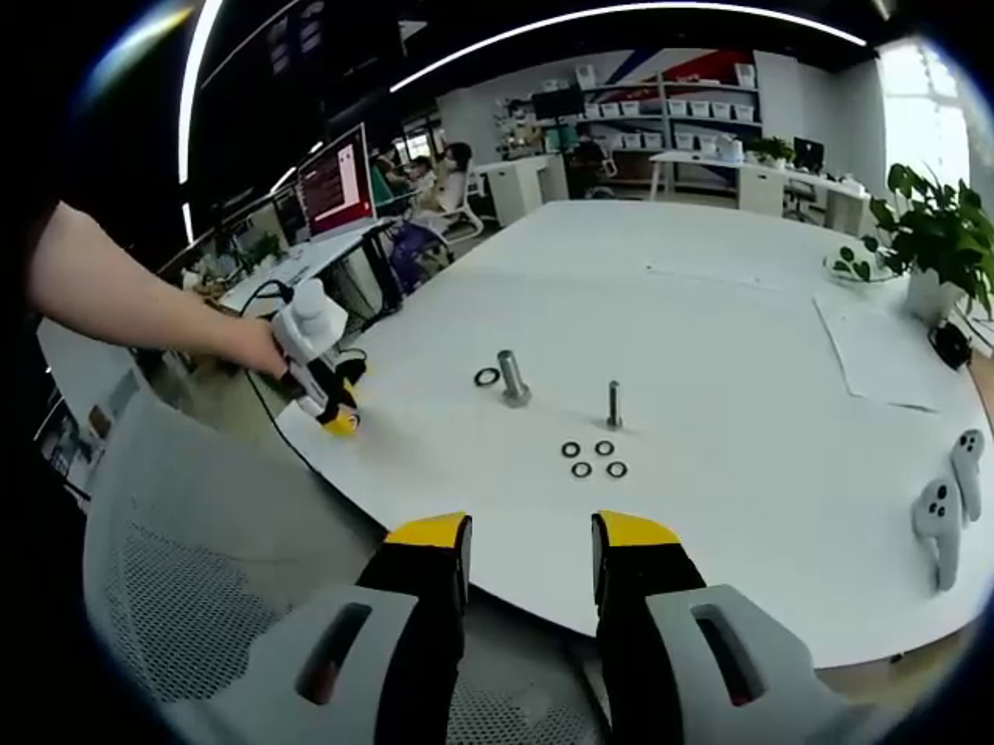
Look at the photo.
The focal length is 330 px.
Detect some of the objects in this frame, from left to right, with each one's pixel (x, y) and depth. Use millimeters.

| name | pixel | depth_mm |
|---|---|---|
| computer monitor | [334, 182] | 622 |
| silver metal bolt | [516, 395] | 371 |
| white office desk | [517, 188] | 3296 |
| silver metal bolt | [614, 421] | 320 |
| white office desk | [676, 367] | 369 |

